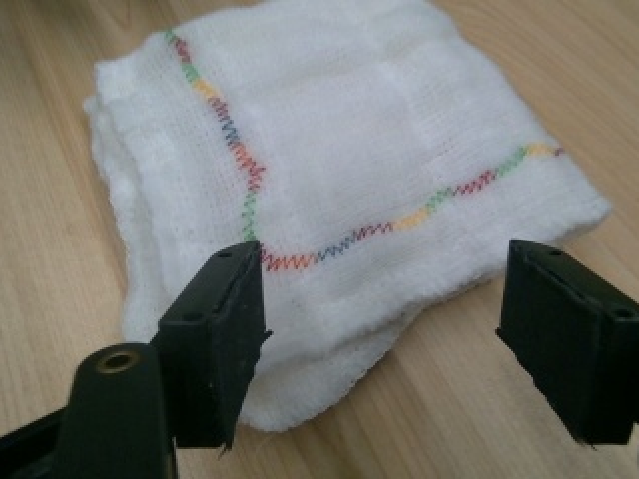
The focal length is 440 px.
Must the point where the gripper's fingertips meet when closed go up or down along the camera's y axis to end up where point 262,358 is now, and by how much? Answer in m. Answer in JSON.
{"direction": "down", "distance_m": 0.024}

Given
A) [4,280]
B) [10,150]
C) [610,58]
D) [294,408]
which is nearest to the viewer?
[294,408]

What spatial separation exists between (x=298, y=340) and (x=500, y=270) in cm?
6.4

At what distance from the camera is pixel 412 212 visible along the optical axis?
133mm

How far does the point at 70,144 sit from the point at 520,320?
16.4 cm

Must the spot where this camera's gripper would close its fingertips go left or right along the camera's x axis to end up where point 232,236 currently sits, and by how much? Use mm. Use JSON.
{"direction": "left", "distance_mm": 42}

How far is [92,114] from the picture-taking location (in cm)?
16.7

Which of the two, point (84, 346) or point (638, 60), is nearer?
point (84, 346)

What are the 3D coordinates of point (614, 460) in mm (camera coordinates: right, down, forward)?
(87, 65, 122)

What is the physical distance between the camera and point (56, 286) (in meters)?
0.14

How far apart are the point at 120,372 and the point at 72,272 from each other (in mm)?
94

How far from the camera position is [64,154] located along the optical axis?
0.539 feet

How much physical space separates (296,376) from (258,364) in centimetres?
1.6

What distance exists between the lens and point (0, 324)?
0.14m

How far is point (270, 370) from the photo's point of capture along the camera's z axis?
0.12 metres

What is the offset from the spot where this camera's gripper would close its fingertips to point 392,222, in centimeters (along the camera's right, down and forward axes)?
(0.6, -1.2, 2.0)

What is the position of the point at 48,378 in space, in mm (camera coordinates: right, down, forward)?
(-77, 40, 128)

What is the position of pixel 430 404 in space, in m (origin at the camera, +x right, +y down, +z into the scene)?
(0.033, 0.049, 0.128)

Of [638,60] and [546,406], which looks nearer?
[546,406]

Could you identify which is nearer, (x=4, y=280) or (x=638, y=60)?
(x=4, y=280)

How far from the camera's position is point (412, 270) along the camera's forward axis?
12.8 cm

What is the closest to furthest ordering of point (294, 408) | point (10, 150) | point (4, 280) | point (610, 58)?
point (294, 408), point (4, 280), point (10, 150), point (610, 58)

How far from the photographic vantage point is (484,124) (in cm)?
14.0

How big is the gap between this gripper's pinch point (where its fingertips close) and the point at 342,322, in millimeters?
23

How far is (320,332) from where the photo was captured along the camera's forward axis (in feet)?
0.40

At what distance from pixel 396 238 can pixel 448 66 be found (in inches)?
2.56

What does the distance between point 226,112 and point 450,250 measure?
0.274 ft
